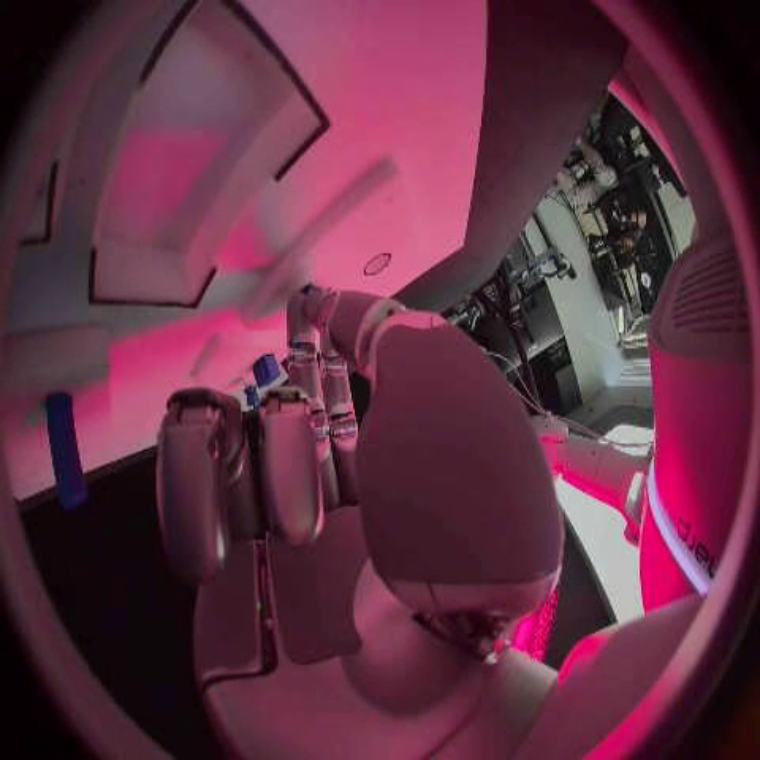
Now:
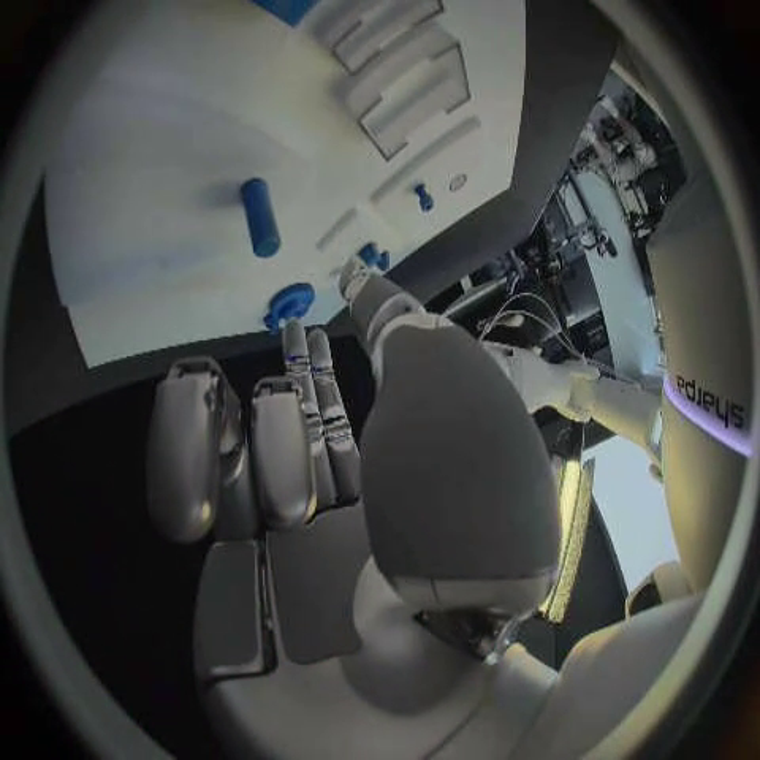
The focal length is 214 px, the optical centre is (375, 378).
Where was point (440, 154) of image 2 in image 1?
[329, 239]
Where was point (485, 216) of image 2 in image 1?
[432, 280]
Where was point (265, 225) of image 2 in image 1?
[67, 471]
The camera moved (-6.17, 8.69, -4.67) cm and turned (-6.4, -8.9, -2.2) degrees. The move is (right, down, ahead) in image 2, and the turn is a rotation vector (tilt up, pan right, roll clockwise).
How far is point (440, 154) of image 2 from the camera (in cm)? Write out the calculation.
Same point in image 1: (329, 239)
Lens distortion: too large to triangulate
Estimated depth ≈ 13.9 cm
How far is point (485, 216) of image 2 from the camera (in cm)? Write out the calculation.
Same point in image 1: (432, 280)
Lens distortion: too large to triangulate
Estimated depth ≈ 29.4 cm
